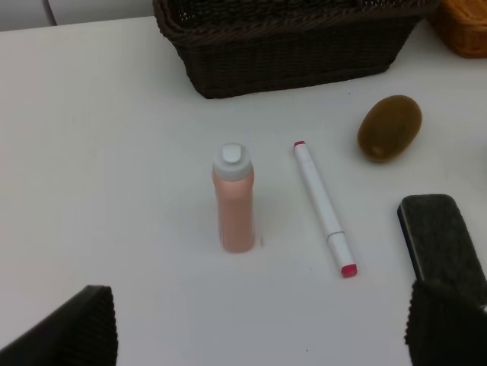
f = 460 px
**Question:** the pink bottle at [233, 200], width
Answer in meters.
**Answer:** 0.030 m

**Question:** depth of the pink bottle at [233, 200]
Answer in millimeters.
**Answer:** 367 mm

